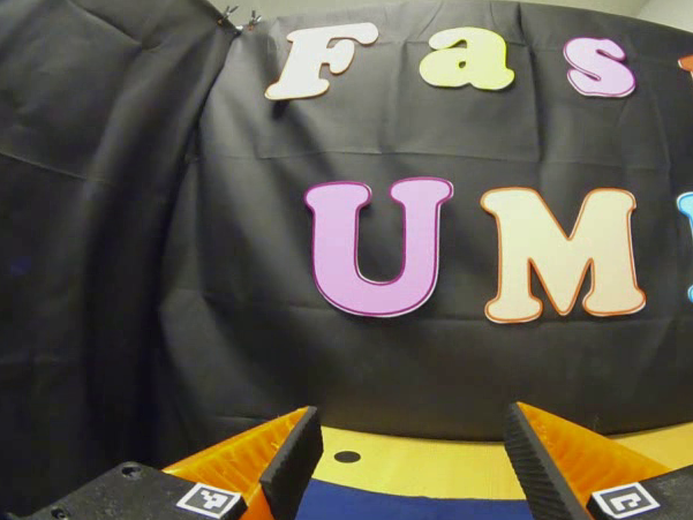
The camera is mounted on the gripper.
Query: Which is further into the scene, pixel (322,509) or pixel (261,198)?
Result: pixel (261,198)
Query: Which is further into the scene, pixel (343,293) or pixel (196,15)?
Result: pixel (196,15)
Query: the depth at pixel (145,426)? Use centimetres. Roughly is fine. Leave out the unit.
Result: 74
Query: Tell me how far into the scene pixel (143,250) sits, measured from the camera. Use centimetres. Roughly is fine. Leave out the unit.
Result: 81
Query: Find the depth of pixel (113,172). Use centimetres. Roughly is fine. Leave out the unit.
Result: 72
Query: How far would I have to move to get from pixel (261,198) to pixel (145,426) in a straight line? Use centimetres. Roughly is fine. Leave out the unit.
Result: 70
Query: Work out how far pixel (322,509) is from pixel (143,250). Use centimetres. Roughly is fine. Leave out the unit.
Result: 73
